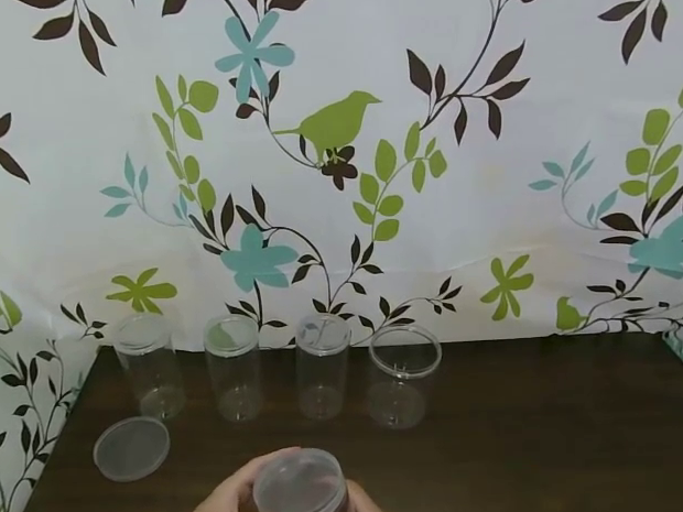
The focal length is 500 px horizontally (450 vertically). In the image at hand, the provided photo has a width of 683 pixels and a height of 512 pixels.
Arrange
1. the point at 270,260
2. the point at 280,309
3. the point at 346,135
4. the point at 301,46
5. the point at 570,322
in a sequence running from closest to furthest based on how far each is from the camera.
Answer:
the point at 301,46 < the point at 346,135 < the point at 270,260 < the point at 280,309 < the point at 570,322

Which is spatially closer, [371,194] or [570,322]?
[371,194]

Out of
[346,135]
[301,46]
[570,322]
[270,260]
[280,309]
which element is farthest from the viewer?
[570,322]

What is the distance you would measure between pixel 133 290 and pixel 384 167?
1.405 feet

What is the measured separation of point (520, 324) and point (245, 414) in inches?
18.56

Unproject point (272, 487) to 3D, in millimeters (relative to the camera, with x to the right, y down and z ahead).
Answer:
(-65, 240, 470)

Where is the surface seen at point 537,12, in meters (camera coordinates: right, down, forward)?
(0.190, -0.264, 0.500)

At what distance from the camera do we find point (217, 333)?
0.794m

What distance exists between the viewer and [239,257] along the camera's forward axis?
678 millimetres

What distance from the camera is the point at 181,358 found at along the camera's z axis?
2.490 feet

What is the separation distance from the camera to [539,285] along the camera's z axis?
2.693ft

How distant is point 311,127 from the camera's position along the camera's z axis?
21.39 inches

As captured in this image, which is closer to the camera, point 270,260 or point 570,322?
point 270,260

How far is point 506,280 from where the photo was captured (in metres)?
0.780

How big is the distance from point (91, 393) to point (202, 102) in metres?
0.544

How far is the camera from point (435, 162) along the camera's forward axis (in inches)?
23.71

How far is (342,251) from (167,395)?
14.69 inches

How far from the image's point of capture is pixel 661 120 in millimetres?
587

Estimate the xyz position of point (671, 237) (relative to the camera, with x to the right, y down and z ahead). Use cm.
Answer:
(43.8, -2.8, 69.5)

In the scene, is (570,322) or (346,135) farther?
(570,322)

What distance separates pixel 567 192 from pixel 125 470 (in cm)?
71.7

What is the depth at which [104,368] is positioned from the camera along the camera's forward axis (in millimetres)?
812

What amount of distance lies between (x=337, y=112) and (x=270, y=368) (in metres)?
0.428
